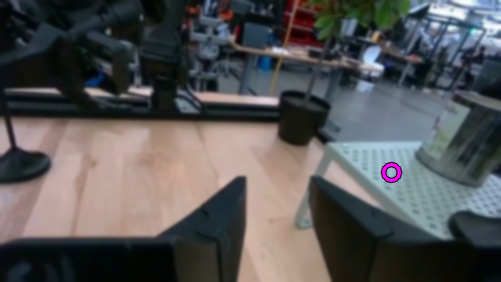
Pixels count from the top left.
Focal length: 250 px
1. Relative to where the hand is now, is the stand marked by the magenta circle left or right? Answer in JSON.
{"value": "right"}
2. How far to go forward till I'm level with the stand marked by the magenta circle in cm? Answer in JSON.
{"value_cm": 14.7}
